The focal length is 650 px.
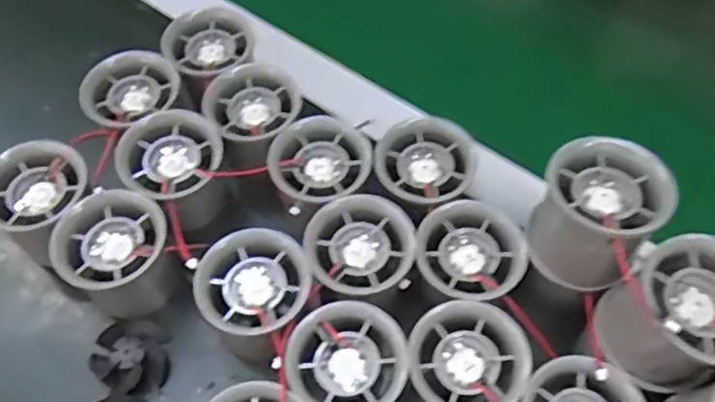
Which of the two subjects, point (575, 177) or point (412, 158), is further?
point (412, 158)

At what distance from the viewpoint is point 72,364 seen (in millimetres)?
362

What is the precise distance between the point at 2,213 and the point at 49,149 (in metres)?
0.043

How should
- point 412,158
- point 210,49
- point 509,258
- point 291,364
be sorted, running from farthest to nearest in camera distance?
1. point 210,49
2. point 412,158
3. point 509,258
4. point 291,364

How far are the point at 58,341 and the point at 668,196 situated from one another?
328 millimetres

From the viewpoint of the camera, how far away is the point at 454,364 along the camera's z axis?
31.7 centimetres

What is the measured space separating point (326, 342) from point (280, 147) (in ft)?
0.380

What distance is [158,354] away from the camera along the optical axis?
349mm

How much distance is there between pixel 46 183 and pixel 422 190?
211 millimetres

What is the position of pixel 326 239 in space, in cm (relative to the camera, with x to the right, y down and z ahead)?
(-1.7, 2.0, 34.8)

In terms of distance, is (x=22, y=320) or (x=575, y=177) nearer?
(x=575, y=177)

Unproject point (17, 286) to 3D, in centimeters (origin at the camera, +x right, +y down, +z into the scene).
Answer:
(-19.7, 5.0, 37.8)

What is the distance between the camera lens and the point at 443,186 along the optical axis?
1.198 feet

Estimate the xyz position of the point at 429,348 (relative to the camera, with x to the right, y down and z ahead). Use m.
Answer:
(0.035, 0.072, 0.318)

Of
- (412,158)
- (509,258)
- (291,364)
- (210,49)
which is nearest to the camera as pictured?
(291,364)

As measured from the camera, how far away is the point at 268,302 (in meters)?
0.331

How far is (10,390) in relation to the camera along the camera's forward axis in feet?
1.187

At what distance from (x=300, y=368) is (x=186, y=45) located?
0.723 feet

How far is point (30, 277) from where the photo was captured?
38.0 centimetres

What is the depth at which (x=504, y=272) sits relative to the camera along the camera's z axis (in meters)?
0.337

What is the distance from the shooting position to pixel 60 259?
33.1cm

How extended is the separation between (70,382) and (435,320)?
8.14 inches

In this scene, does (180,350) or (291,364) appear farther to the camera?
(180,350)
